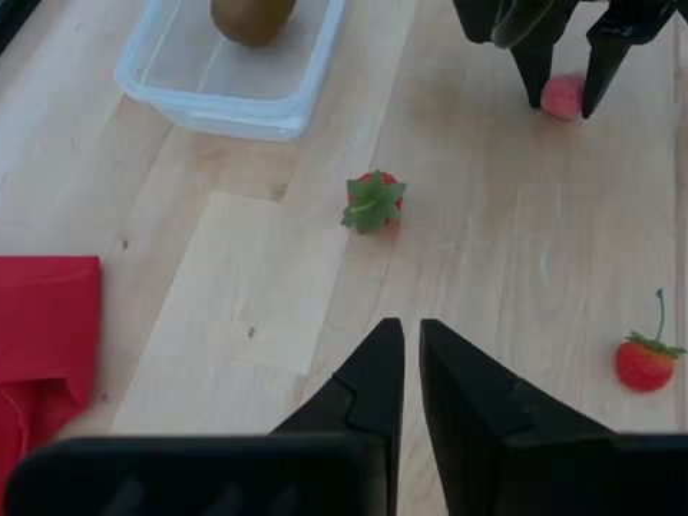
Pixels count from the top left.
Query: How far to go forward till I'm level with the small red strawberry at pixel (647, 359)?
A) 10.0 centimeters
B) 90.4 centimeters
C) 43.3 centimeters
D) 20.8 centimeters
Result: A
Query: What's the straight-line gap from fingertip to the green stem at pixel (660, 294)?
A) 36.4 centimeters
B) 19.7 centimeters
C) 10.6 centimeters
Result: B
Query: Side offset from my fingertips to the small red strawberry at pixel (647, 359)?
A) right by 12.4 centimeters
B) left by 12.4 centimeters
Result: A
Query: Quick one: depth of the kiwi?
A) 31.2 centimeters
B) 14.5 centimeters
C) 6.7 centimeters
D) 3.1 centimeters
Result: A
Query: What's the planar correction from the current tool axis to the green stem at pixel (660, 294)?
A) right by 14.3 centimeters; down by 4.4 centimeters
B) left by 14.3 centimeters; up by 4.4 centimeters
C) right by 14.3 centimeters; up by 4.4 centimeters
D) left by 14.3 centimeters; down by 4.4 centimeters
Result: A
